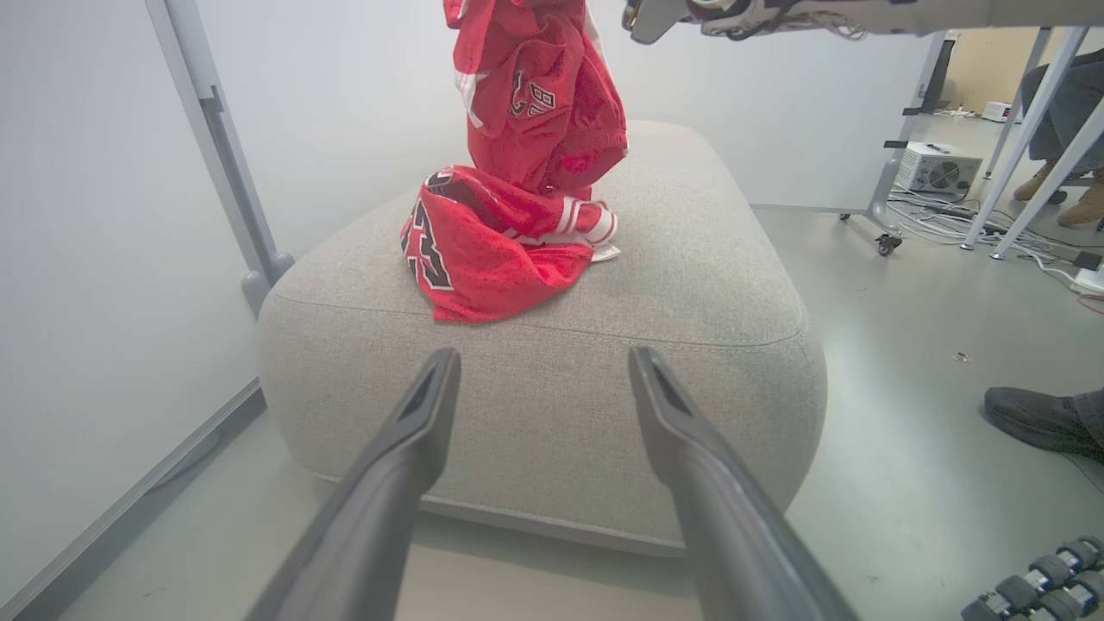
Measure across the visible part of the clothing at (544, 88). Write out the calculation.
Actual size ~ 11.2 cm
Endpoints: (464, 102), (610, 78)
Apparent size = sqrt((610 - 464)**2 + (102 - 78)**2) = 148 px
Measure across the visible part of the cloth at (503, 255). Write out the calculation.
Actual size ~ 11.4 cm
Endpoints: (492, 320), (516, 188)
Apparent size = sqrt((516 - 492)**2 + (320 - 188)**2) = 134 px
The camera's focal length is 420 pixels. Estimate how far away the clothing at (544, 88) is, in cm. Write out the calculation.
Depth = focal length * actual size / apparent size = 420 * 11.2 / 148 = 31.8 cm
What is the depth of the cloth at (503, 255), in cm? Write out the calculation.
Depth = focal length * actual size / apparent size = 420 * 11.4 / 134 = 35.7 cm
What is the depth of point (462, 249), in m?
0.329
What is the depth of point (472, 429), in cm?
38.9
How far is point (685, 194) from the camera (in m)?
0.528
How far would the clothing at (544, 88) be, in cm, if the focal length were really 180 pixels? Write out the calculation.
Depth = focal length * actual size / apparent size = 180 * 11.2 / 148 = 13.6 cm
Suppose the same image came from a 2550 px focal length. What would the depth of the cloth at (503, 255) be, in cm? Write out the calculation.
Depth = focal length * actual size / apparent size = 2550 * 11.4 / 134 = 216.9 cm
